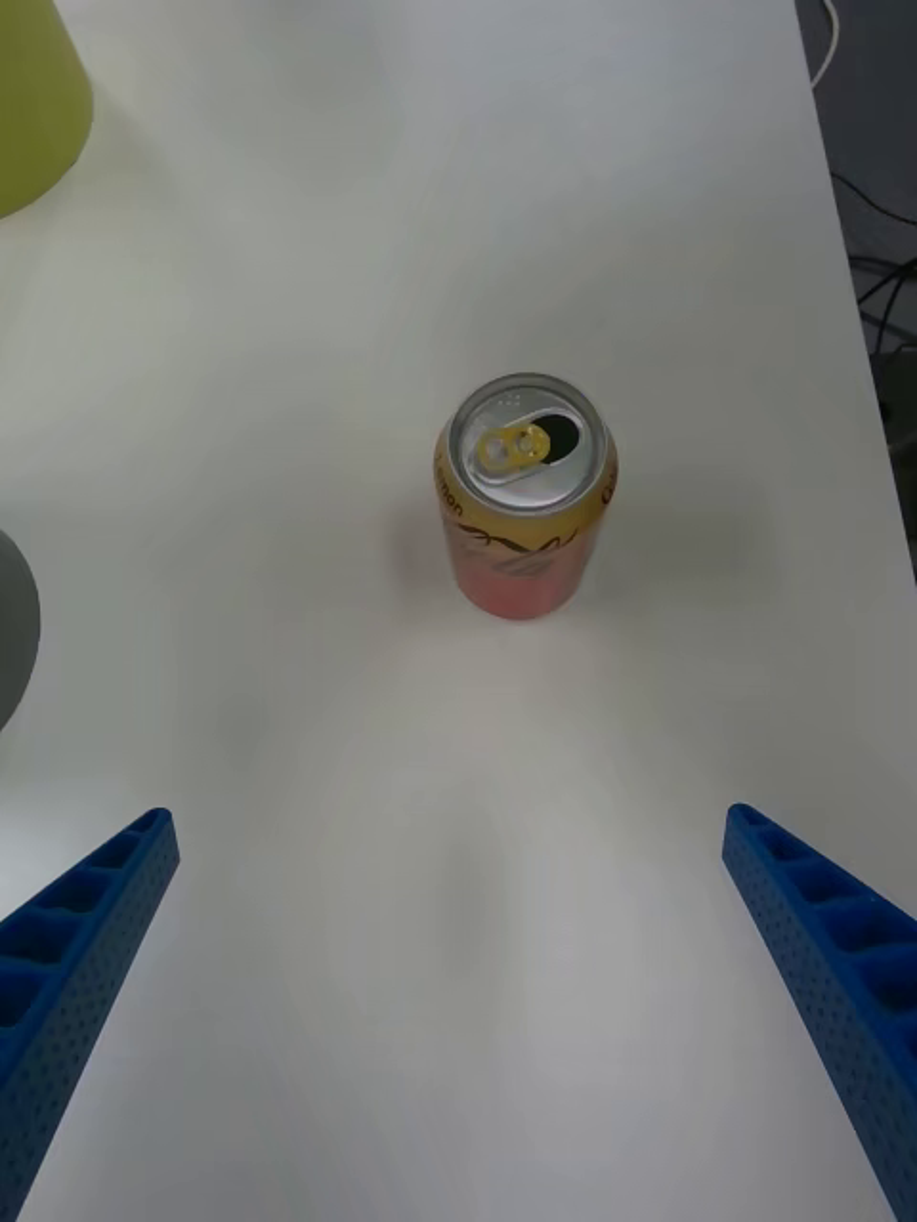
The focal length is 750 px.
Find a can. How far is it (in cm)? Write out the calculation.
Position in the image: (524, 489)
Edges: (434, 462), (598, 523)
Apparent size = sqrt((598 - 434)^2 + (523 - 462)^2) = 175 px
Physical size ≈ 6.3 cm
Depth = focal length * physical size / apparent size = 750 * 6.3 / 175 = 27.0 cm
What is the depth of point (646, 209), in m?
0.43
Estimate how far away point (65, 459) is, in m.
0.40
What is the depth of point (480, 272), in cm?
42.1
